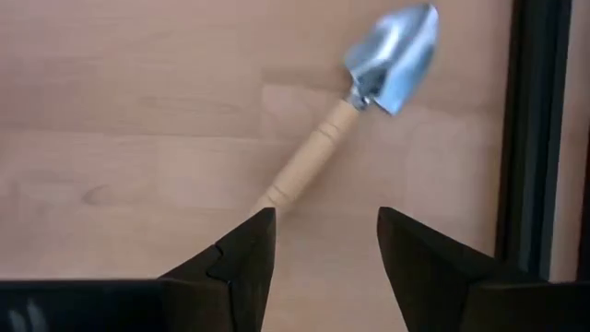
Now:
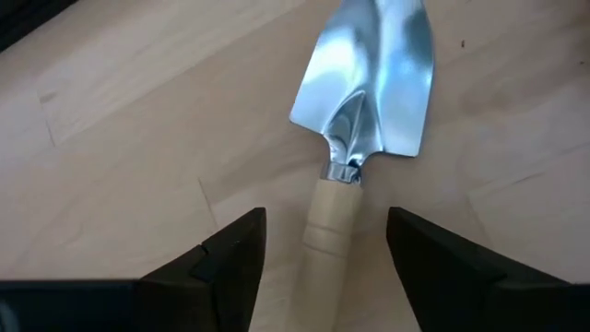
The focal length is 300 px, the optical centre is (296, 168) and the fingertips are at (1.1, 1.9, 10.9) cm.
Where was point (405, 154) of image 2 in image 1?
[389, 111]
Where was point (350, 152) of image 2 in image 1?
[364, 93]
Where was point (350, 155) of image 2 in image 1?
[364, 95]
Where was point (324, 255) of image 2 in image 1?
[327, 139]
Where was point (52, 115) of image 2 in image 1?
out of view
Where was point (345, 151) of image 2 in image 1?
[362, 91]
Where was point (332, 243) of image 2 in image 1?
[332, 135]
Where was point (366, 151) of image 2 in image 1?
[372, 99]
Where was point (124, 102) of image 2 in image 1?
out of view
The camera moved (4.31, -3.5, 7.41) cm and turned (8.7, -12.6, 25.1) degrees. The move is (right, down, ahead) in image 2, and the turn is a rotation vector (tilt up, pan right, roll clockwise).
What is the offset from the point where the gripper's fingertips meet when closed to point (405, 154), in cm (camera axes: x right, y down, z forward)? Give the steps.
Same point in image 1: (389, 111)
Lens distortion: small
Corrected for the turn = (389, 111) rotated by (-8.7, 12.6, -25.1) degrees = (435, 102)
Disparity in y = 102 - 154 = -52 px
Pixels from centre = 102 - 168 = -66 px
Depth = (focal length × move down - pixels from centre × move ahead) / disparity = (300 × (-3.5) - (-66) × 7.41) / (-52) = (-1050 - (-489.06)) / (-52) = -560.94 / (-52) = 10.8 cm
Right of the camera = (x - centre x) × depth / focal length = (405 - 296) × 10.8 / 300 = 3.9 cm
Down from the camera = (y - centre y) × depth / focal length = (154 - 168) × 10.8 / 300 = -0.5 cm
Offset = (right, down, depth) - fingertips = (3.9, -0.5, 10.8) - (1.1, 1.9, 10.9) = (2.8, -2.4, -0.1) cm
Between the fingers? no
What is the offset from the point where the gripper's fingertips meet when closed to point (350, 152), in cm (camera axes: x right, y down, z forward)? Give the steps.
Same point in image 1: (364, 93)
Lens distortion: small
Corrected for the turn = (364, 93) rotated by (-8.7, 12.6, -25.1) degrees = (402, 99)
Disparity in y = 99 - 152 = -53 px
Pixels from centre = 99 - 168 = -69 px
Depth = (focal length × move down - pixels from centre × move ahead) / disparity = (300 × (-3.5) - (-69) × 7.41) / (-53) = (-1050 - (-511.29)) / (-53) = -538.71 / (-53) = 10.2 cm
Right of the camera = (x - centre x) × depth / focal length = (350 - 296) × 10.2 / 300 = 1.8 cm
Down from the camera = (y - centre y) × depth / focal length = (152 - 168) × 10.2 / 300 = -0.5 cm
Offset = (right, down, depth) - fingertips = (1.8, -0.5, 10.2) - (1.1, 1.9, 10.9) = (0.7, -2.4, -0.7) cm
Between the fingers? no
